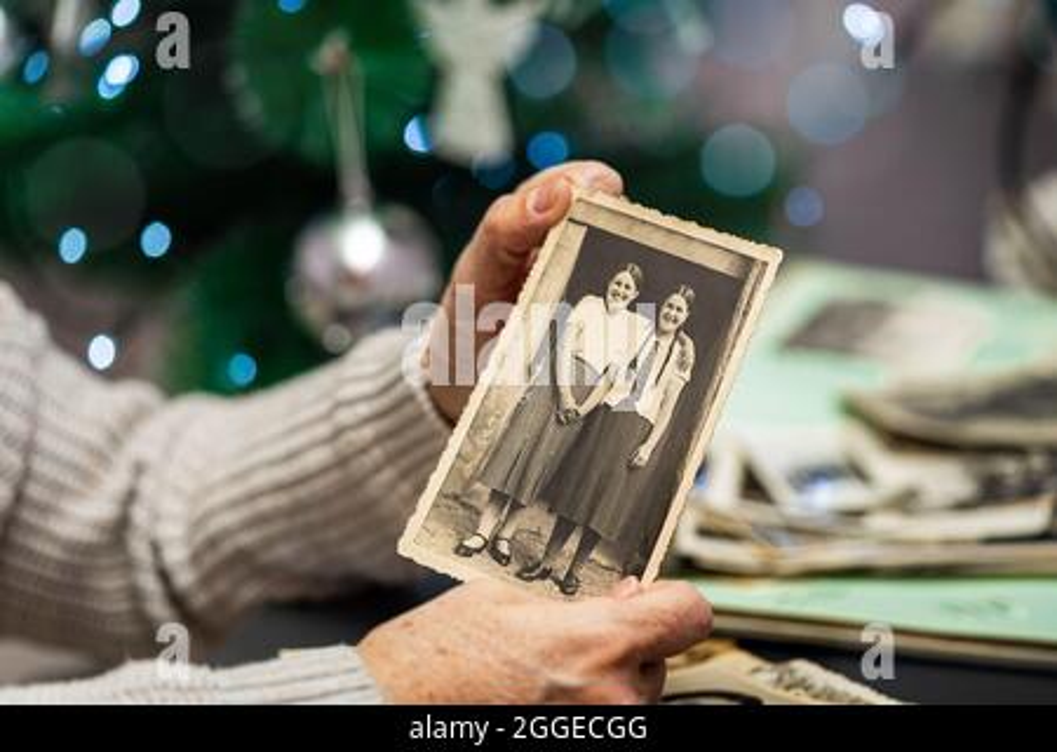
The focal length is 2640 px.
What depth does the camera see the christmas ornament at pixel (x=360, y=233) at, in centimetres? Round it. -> 127 centimetres.
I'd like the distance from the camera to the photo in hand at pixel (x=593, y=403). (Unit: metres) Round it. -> 0.83 metres.
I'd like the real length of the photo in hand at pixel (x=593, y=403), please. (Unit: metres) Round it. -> 0.13 metres.
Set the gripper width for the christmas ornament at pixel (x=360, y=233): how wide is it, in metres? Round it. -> 0.06 metres.
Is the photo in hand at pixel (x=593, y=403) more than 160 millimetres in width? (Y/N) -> N.
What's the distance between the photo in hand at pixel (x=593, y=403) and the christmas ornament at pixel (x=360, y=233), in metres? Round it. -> 0.45 metres.
